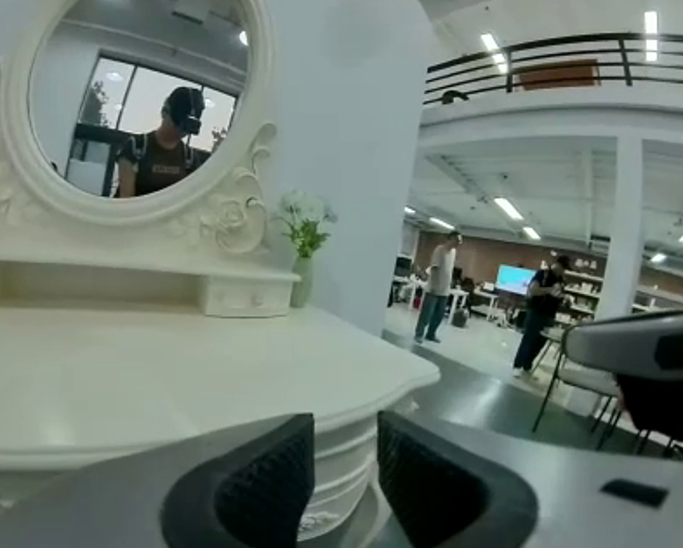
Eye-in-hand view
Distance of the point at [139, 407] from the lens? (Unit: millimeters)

184 millimeters

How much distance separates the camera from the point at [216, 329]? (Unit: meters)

0.396 meters

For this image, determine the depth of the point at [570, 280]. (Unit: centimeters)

418.3 centimeters

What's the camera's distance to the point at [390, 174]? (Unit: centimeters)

88.4 centimeters

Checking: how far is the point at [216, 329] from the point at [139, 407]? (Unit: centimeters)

21.5 centimeters

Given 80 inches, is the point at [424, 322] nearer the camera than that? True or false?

false

